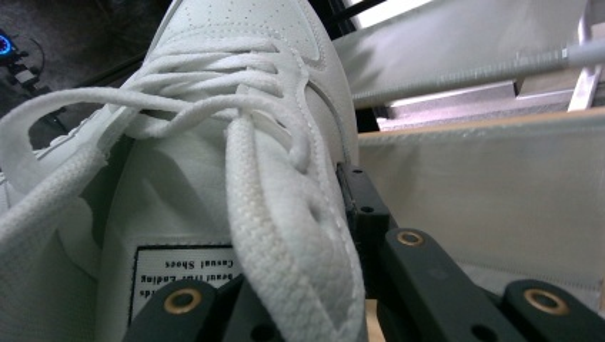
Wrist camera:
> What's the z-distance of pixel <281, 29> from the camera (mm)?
147 millimeters
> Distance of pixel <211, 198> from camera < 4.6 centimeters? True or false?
false
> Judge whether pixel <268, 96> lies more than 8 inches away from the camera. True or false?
false
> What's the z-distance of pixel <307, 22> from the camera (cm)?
15.8 centimeters
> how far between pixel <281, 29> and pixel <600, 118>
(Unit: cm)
41.0 centimeters
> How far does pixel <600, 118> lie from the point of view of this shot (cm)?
35.5 centimeters
